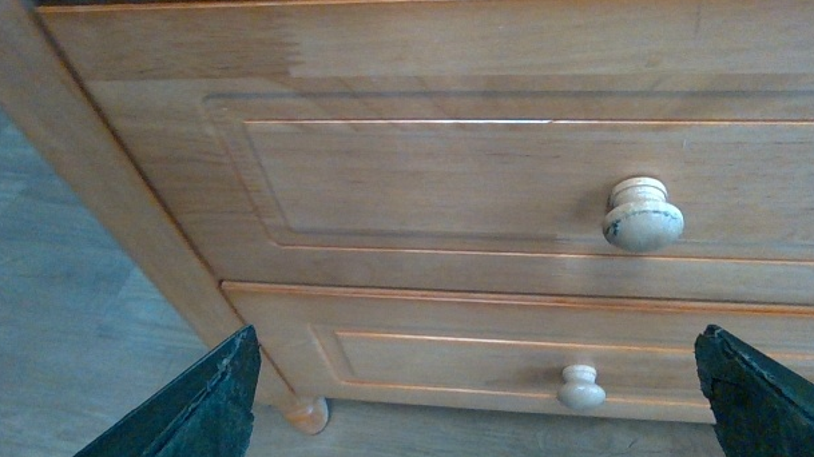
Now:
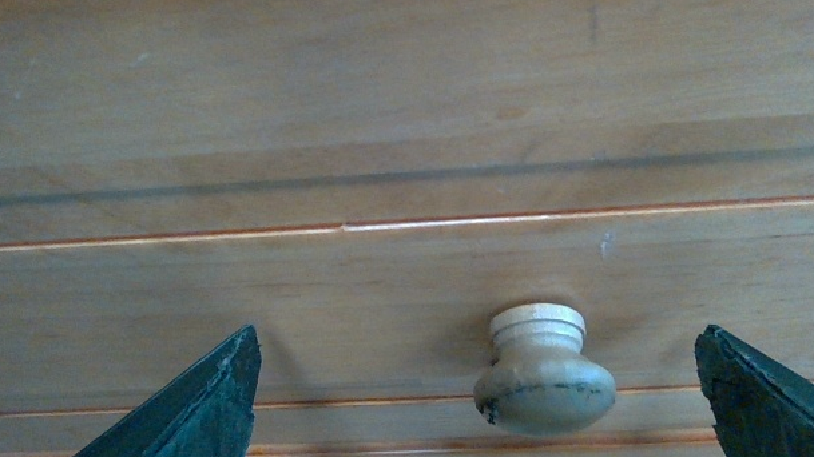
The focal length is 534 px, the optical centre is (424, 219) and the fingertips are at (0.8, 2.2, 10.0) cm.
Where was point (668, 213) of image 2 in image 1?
[722, 124]
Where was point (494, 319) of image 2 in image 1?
[615, 187]
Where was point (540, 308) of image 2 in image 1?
[643, 179]
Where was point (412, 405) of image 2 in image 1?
[544, 258]
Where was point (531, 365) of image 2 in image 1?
[640, 202]
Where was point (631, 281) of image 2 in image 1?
[696, 167]
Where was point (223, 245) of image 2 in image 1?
[487, 127]
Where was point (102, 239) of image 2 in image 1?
[424, 119]
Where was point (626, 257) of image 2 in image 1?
[696, 150]
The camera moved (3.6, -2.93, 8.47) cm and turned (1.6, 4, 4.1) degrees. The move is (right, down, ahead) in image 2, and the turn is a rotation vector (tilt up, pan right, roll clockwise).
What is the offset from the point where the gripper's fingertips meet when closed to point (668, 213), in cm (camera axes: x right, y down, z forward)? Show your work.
Same point in image 1: (722, 124)
Lens distortion: small
Corrected for the turn = (722, 124) rotated by (-1.6, -4, -4.1) degrees = (667, 123)
Disparity in y = 123 - 213 = -90 px
Pixels from centre = 123 - 219 = -96 px
Depth = (focal length * move down - pixels from centre * move ahead) / disparity = (534 * (-2.93) - (-96) * 8.47) / (-90) = (-1564.62 - (-813.12)) / (-90) = -751.5 / (-90) = 8.3 cm
Right of the camera = (x - centre x) * depth / focal length = (668 - 424) * 8.3 / 534 = 3.8 cm
Down from the camera = (y - centre y) * depth / focal length = (213 - 219) * 8.3 / 534 = -0.1 cm
Offset = (right, down, depth) - fingertips = (3.8, -0.1, 8.3) - (0.8, 2.2, 10.0) = (3.0, -2.3, -1.7) cm
Between the fingers? no
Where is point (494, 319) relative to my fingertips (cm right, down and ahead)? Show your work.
Same point in image 1: (615, 187)
Lens distortion: small
Corrected for the turn = (615, 187) rotated by (-1.6, -4, -4.1) degrees = (572, 191)
Disparity in y = 191 - 319 = -128 px
Pixels from centre = 191 - 219 = -28 px
Depth = (focal length * move down - pixels from centre * move ahead) / disparity = (534 * (-2.93) - (-28) * 8.47) / (-128) = (-1564.62 - (-237.16)) / (-128) = -1327.46 / (-128) = 10.4 cm
Right of the camera = (x - centre x) * depth / focal length = (494 - 424) * 10.4 / 534 = 1.4 cm
Down from the camera = (y - centre y) * depth / focal length = (319 - 219) * 10.4 / 534 = 1.9 cm
Offset = (right, down, depth) - fingertips = (1.4, 1.9, 10.4) - (0.8, 2.2, 10.0) = (0.6, -0.3, 0.4) cm
Between the fingers? yes
